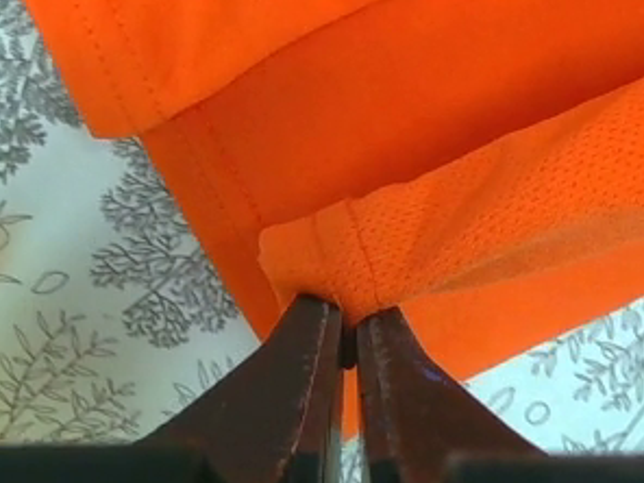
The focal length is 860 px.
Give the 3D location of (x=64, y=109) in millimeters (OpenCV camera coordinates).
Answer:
(-63, -32, 209)

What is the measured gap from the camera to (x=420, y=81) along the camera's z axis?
0.672ft

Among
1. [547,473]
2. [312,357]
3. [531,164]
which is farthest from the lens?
[531,164]

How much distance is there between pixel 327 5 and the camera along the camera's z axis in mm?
199

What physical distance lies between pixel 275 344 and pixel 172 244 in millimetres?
111

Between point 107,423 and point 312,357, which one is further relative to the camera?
point 107,423

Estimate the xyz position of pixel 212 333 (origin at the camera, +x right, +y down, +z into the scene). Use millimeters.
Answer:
(-28, 23, 222)

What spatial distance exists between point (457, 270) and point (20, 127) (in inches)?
4.79

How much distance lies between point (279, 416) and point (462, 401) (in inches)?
0.78

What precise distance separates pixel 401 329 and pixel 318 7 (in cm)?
10.7

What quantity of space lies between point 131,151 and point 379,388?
0.133 meters

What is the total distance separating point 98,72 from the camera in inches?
7.73

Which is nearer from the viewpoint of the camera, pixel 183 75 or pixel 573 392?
pixel 183 75

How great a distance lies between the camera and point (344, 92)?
20.5 cm

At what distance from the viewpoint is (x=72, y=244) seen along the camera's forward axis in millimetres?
216

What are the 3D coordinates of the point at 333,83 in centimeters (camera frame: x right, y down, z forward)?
(0.3, -3.8, 20.5)

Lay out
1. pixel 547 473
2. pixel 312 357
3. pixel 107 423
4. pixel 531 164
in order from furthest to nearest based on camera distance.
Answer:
pixel 107 423 → pixel 531 164 → pixel 312 357 → pixel 547 473

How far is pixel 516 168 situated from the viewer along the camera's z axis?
0.455 feet

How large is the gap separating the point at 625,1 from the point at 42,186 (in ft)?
0.492

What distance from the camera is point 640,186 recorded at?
15.5 centimetres

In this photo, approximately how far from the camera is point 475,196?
13.7cm

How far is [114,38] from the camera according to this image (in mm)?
195

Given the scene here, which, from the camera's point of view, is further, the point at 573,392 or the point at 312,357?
the point at 573,392
